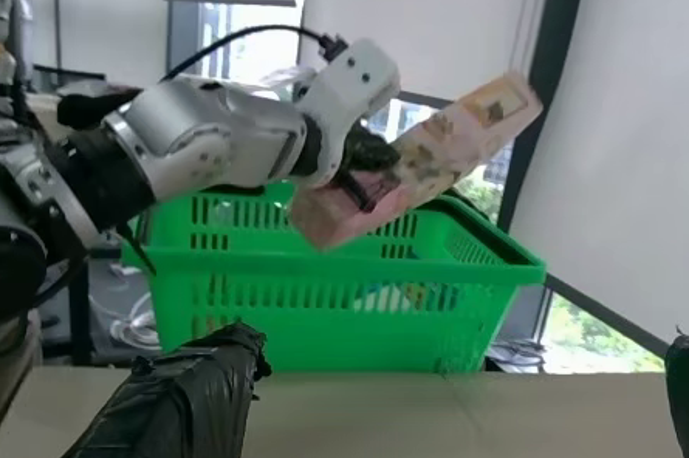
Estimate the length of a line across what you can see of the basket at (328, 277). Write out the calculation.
True size ≈ 37.4 cm
Edge pixels: (150, 276), (540, 280)
Size in pixels = √((540 − 150)² + (280 − 276)²) = 390 px
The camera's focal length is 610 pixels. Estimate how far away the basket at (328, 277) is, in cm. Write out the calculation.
Distance from the camera = focal length × true size ÷ size in pixels = 610 × 37.4 ÷ 390 = 58.5 cm
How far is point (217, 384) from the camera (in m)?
0.083
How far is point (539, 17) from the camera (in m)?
1.087
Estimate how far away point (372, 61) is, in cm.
42.9
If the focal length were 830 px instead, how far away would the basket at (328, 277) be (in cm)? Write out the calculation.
Distance from the camera = focal length × true size ÷ size in pixels = 830 × 37.4 ÷ 390 = 79.6 cm
